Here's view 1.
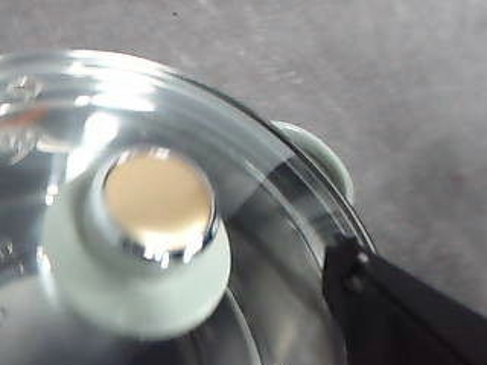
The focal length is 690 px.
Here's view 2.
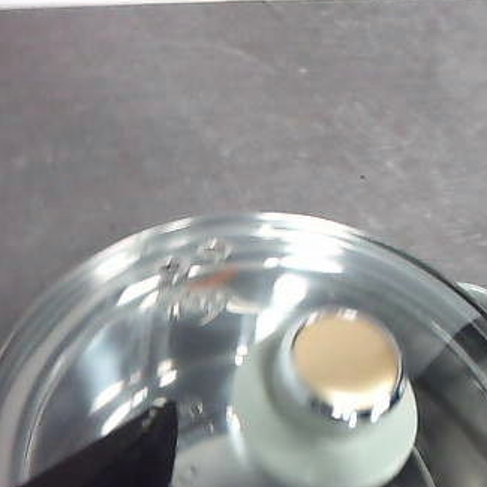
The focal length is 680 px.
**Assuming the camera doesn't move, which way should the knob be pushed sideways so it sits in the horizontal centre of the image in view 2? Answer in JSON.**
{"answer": "left"}

